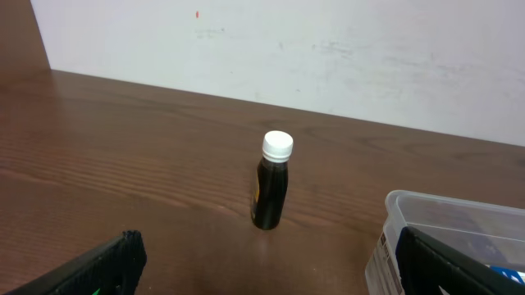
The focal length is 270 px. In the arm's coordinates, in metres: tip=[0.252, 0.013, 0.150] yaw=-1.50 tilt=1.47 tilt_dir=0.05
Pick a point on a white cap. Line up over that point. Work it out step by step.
White cap: pixel (277, 146)
Spot straight below the gripper: below the image
Gap right in the image ~ 0.022 m
Gap up in the image ~ 0.158 m
Image right, in the arm's axes = (cos(yaw), sin(yaw)) = (cos(-1.50), sin(-1.50)) = (0.071, -0.997)
Image up, in the arm's axes = (-sin(yaw), cos(yaw)) = (0.997, 0.071)
Move = gap right * image right + gap up * image up = 0.022 * (0.071, -0.997) + 0.158 * (0.997, 0.071) = (0.159, -0.011) m
Target = tip + move = (0.252, 0.013) + (0.159, -0.011) = (0.411, 0.002) m
Length of the move = sqrt(0.159**2 + (-0.011)**2) = 0.159 m
Lined up already (within 0.02 m)? 0.159 >= 0.02, so no
